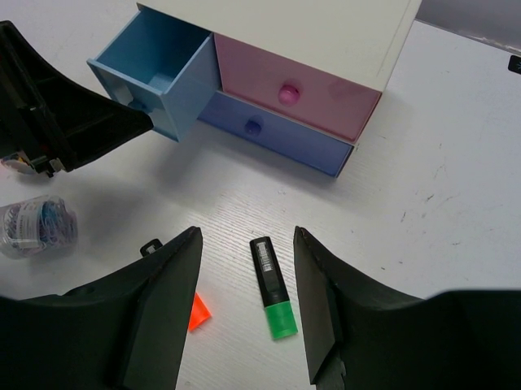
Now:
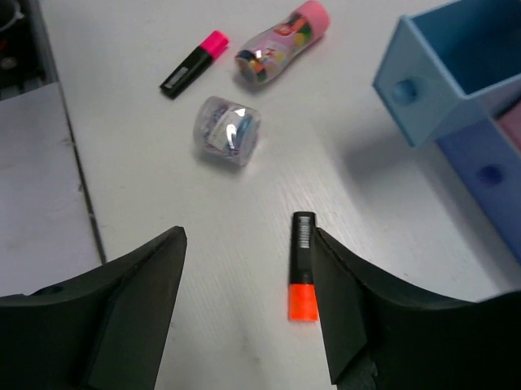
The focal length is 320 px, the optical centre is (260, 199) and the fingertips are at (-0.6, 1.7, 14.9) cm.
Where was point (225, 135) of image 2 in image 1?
[31, 232]
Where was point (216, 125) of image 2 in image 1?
[17, 229]
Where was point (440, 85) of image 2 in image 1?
[147, 93]
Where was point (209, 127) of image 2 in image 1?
[12, 236]
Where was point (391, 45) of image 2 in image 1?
[104, 83]
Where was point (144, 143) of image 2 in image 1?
out of view
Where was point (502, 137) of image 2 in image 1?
[235, 99]
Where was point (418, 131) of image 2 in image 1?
[170, 128]
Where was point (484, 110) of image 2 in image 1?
[209, 87]
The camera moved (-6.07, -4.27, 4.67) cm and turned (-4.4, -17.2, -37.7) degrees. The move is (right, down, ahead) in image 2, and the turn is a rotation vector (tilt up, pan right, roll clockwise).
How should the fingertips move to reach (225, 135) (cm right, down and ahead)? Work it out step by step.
Same point in image 1: (31, 232)
Lens distortion: small
With the camera's turn undone = (31, 232) rotated by (4.4, 17.2, 37.7) degrees = (177, 106)
Parallax in x = 177 - 225 = -48 px
Pixels from centre = 177 - 260 = -83 px
Depth = (focal length * move right - pixels from centre * move ahead) / parallax = (320 * (-6.07) - (-83) * 4.67) / (-48) = (-1942.4 - (-387.61)) / (-48) = -1554.79 / (-48) = 32.4 cm
Right of the camera = (x - centre x) * depth / focal length = (225 - 260) * 32.4 / 320 = -3.5 cm
Down from the camera = (y - centre y) * depth / focal length = (135 - 199) * 32.4 / 320 = -6.5 cm
From the fingertips = (right, down, depth) - fingertips = (-3.5, -6.5, 32.4) - (-0.6, 1.7, 14.9) = (-2.9, -8.2, 17.5) cm
Would the fingertips close on that exact spot? no
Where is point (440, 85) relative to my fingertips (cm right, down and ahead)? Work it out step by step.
Same point in image 1: (147, 93)
Lens distortion: small
With the camera's turn undone = (147, 93) rotated by (4.4, 17.2, 37.7) degrees = (334, 52)
Parallax in x = 334 - 440 = -106 px
Pixels from centre = 334 - 260 = 74 px
Depth = (focal length * move right - pixels from centre * move ahead) / parallax = (320 * (-6.07) - 74 * 4.67) / (-106) = (-1942.4 - 345.58) / (-106) = -2287.98 / (-106) = 21.6 cm
Right of the camera: about 12.3 cm
Down from the camera: about -7.8 cm
From the fingertips = (right, down, depth) - fingertips = (12.3, -7.8, 21.6) - (-0.6, 1.7, 14.9) = (12.9, -9.5, 6.7) cm
Would the fingertips close on that exact spot? no
